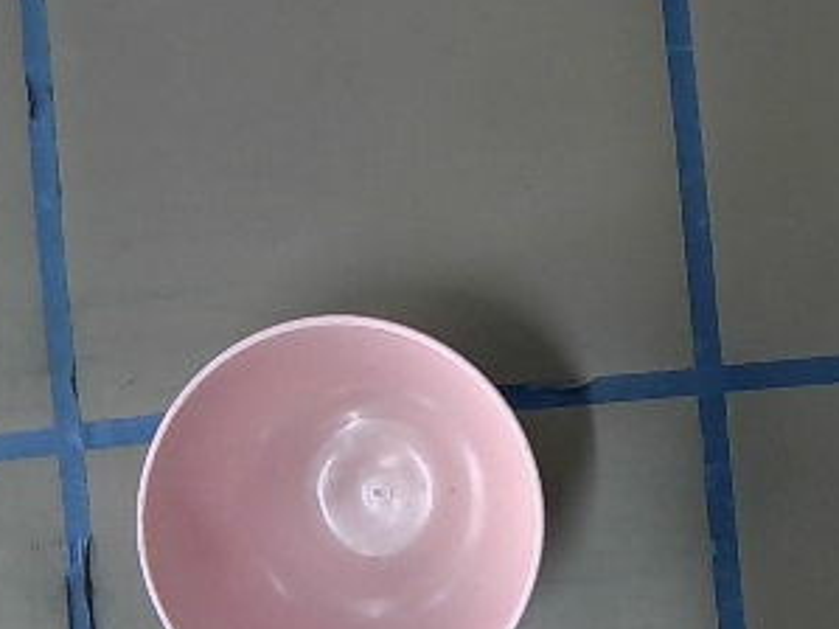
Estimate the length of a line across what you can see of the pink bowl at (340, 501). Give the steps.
Actual span ~ 13.4 cm
Edge pixels: (152, 444), (527, 592)
Apparent span = sqrt((527 - 152)**2 + (592 - 444)**2) = 403 px
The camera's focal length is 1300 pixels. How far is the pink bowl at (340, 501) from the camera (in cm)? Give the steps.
Distance from the camera = focal length * actual span / apparent span = 1300 * 13.4 / 403 = 43.2 cm
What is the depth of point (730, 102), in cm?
47.4
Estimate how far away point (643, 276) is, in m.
0.47
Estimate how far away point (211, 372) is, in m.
0.43
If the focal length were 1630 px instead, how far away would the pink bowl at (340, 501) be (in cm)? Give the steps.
Distance from the camera = focal length * actual span / apparent span = 1630 * 13.4 / 403 = 54.2 cm
